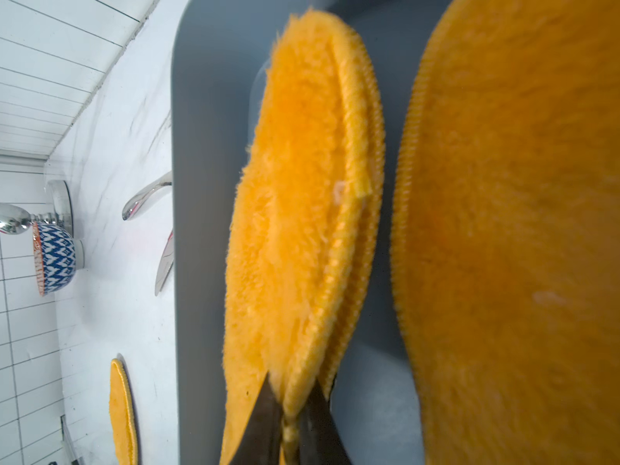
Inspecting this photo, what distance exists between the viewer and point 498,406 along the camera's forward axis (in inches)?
2.83

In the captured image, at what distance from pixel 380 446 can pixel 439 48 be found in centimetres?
13.5

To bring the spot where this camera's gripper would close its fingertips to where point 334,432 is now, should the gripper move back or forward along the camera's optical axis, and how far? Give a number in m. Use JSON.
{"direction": "back", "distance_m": 0.032}

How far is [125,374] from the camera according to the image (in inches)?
12.50

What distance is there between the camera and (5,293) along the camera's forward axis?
66.3 centimetres

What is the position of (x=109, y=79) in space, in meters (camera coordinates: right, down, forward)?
(-0.235, -0.167, 0.287)

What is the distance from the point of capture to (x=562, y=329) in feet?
0.215

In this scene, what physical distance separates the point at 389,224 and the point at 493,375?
0.050 metres

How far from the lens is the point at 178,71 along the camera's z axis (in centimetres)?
11.2

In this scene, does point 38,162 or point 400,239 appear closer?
point 400,239

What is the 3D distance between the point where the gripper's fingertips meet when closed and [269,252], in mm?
45

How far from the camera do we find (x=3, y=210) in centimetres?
43.3

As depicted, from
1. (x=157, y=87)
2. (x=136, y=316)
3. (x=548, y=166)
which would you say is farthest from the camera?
(x=136, y=316)

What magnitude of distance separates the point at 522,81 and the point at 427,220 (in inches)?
1.45

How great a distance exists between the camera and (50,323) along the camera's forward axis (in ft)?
2.402

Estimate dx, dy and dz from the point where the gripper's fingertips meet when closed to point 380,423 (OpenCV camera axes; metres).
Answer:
(0.036, 0.023, 0.014)

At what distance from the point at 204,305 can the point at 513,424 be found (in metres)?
0.124

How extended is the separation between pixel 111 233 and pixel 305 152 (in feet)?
1.147

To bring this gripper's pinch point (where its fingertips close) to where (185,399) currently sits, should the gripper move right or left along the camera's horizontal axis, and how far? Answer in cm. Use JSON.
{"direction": "left", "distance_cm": 5.8}

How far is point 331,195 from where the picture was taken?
74 millimetres

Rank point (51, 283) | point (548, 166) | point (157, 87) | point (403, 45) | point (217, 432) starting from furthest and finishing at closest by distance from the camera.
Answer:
1. point (51, 283)
2. point (157, 87)
3. point (217, 432)
4. point (403, 45)
5. point (548, 166)

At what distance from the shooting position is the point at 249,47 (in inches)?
5.06

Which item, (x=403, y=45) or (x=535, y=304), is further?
(x=403, y=45)

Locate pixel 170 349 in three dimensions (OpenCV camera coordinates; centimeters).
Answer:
(-12.8, 10.0, 23.0)

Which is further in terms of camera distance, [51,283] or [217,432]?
[51,283]

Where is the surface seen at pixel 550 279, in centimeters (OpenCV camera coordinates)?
(5.7, 1.0, 6.6)

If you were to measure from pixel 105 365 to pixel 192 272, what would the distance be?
15.71 inches
